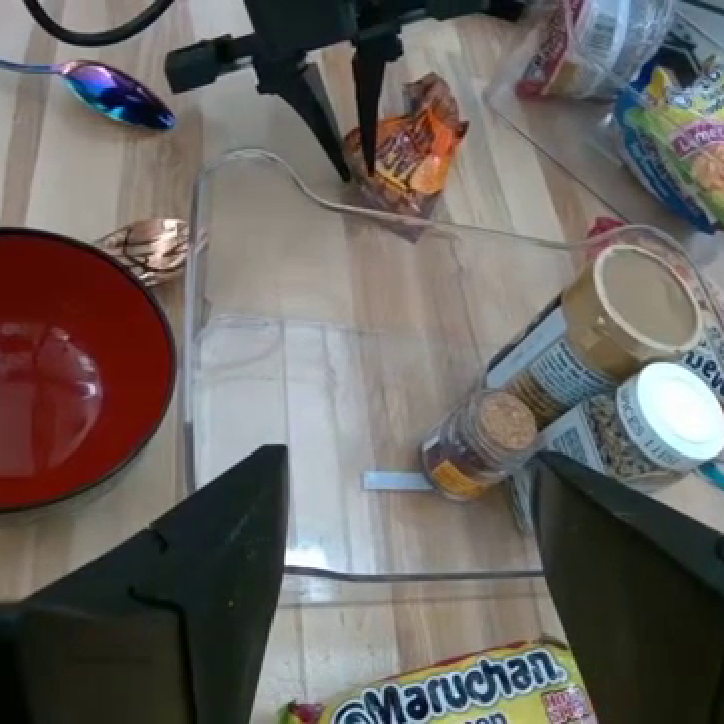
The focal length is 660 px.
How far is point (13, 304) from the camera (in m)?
0.26
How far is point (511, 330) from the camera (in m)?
0.42
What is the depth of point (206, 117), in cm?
41.9
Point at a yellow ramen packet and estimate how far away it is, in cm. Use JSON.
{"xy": [505, 684], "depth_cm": 25.9}
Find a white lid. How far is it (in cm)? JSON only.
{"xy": [670, 411], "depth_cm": 26.6}
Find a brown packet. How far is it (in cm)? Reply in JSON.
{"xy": [417, 141], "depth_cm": 43.9}
